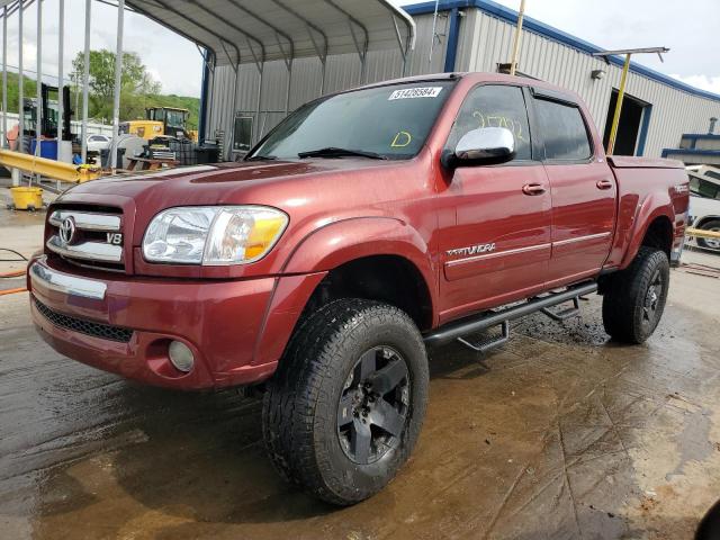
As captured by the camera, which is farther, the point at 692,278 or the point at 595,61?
the point at 595,61

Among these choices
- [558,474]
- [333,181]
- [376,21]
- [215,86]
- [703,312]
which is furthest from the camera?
[215,86]

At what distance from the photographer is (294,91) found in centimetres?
1600

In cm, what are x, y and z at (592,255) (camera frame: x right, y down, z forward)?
(166, -10, 404)

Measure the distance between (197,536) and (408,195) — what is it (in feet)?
5.44

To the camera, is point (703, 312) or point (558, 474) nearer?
point (558, 474)

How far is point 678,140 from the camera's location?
2122 cm

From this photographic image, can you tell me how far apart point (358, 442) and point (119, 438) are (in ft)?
4.26

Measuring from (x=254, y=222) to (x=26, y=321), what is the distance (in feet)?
11.2

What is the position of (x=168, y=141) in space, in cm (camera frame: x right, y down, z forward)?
(-755, -507, 2225)

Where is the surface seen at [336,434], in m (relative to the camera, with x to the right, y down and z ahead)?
(-0.09, 0.66, 2.25)

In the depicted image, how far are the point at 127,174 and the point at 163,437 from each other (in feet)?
4.38

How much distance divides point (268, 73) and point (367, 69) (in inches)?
173

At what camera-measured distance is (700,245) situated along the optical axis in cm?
1349

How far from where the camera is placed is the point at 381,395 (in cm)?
249

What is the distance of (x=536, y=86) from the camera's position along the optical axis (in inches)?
149

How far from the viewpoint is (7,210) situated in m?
10.2

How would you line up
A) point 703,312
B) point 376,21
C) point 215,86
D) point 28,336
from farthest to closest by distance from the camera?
point 215,86, point 376,21, point 703,312, point 28,336

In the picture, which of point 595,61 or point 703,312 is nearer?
point 703,312

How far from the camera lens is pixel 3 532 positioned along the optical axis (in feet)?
6.95

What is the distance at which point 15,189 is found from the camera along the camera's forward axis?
1031 cm

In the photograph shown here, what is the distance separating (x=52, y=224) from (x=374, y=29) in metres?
10.4

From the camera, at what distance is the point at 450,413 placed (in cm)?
339
